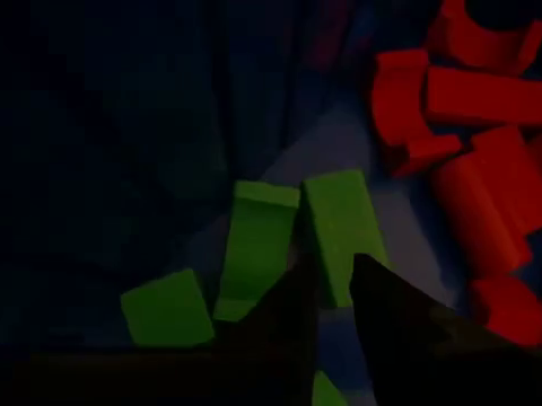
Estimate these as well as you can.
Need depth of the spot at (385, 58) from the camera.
19.9 centimeters
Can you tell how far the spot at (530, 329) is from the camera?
17.0 centimeters
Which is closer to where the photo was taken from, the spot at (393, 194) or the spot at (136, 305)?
the spot at (136, 305)
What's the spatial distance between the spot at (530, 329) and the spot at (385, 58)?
16.2 centimeters
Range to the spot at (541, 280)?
19.4 centimeters
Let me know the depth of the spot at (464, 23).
21.9 centimeters
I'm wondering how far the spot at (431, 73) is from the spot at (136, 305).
19.5 centimeters
